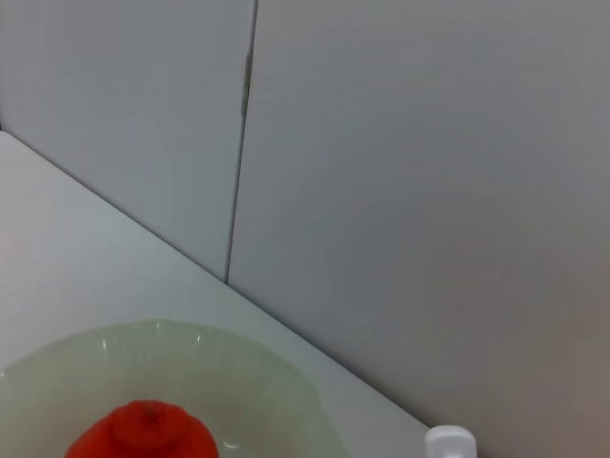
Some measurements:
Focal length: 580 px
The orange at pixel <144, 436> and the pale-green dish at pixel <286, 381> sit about 10.4 centimetres from each other.
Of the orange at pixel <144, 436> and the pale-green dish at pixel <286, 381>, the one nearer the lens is the orange.
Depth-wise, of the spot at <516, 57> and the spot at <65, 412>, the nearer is the spot at <516, 57>.
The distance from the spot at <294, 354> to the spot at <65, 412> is 17.6 centimetres.
